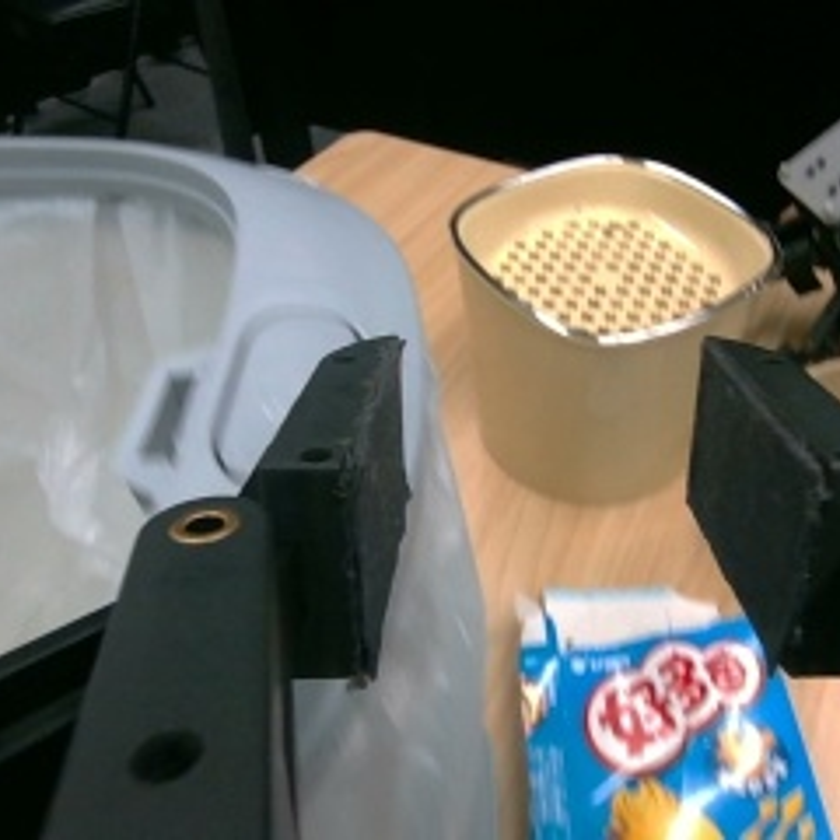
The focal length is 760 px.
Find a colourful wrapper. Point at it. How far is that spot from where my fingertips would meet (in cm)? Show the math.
Where the fingertips would meet: at (568, 433), depth ≈ 11.2 cm
Colourful wrapper: at (666, 761), depth ≈ 29.7 cm
Ahead = object depth - fingertip depth = 29.7 - 11.2 = 18.5 cm
Right of the fingertips ≈ 5.5 cm
Down from the fingertips ≈ 13.2 cm
Distance = √(ahead² + right² + down²) = √(18.5² + 5.5² + 13.2²) = 23.4 cm
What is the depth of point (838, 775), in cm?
32.3
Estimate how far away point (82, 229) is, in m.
0.19
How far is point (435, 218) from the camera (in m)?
0.62
